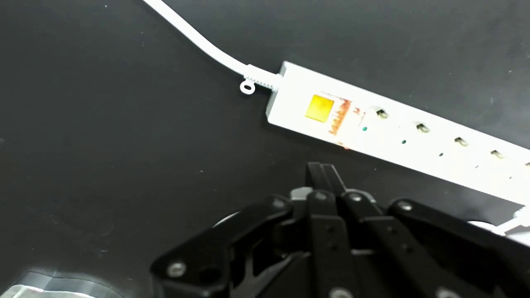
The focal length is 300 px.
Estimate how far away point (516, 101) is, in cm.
30.7
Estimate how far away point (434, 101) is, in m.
0.303
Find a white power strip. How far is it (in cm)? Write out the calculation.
Pixel: (323, 108)
Edges: (394, 163), (414, 108)
Size in the image = √((414 - 394)² + (163 - 108)²) = 59 px
Physical size ≈ 5.3 cm
Distance = focal length × physical size / size in the image = 300 × 5.3 / 59 = 26.9 cm
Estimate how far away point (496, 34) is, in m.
0.279
